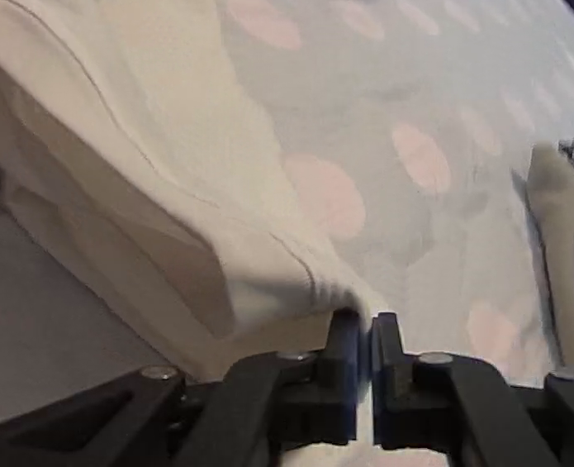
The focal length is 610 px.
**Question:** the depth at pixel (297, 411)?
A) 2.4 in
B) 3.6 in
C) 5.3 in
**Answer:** B) 3.6 in

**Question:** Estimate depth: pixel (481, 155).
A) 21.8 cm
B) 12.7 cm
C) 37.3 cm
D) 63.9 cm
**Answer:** D) 63.9 cm

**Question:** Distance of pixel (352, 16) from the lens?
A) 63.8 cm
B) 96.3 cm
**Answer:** A) 63.8 cm

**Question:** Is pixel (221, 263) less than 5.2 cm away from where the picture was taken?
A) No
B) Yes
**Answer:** A) No

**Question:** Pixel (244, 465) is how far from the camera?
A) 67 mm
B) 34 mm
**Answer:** A) 67 mm

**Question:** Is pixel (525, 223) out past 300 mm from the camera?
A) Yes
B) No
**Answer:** A) Yes

